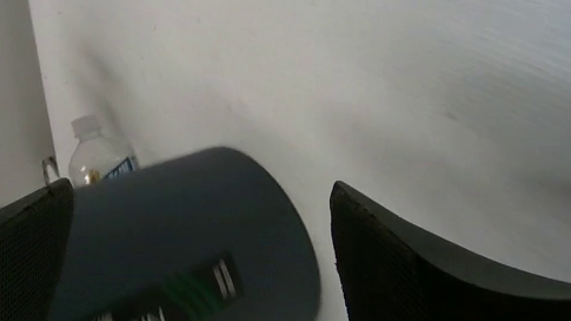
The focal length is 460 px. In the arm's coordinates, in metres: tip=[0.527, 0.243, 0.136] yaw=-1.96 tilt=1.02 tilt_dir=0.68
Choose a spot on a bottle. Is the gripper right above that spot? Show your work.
Bottle: at (100, 158)
Spot straight below the gripper: (412, 113)
Offset right in the image ≈ -0.320 m
Offset up in the image ≈ -0.159 m
Image right, in the arm's axes = (cos(yaw), sin(yaw)) = (cos(-1.96), sin(-1.96)) = (-0.379, -0.925)
Image up, in the arm's axes = (-sin(yaw), cos(yaw)) = (0.925, -0.379)
Move = offset right · image right + offset up · image up = -0.320 · (-0.379, -0.925) + (-0.159) · (0.925, -0.379) = (-0.026, 0.356) m
New position = tip + move = (0.527, 0.243) + (-0.026, 0.356) = (0.501, 0.599) m
Distance to move = √((-0.026)² + 0.356²) = 0.357 m
Lined up (within 0.02 m)? 0.357 ≥ 0.02, so no
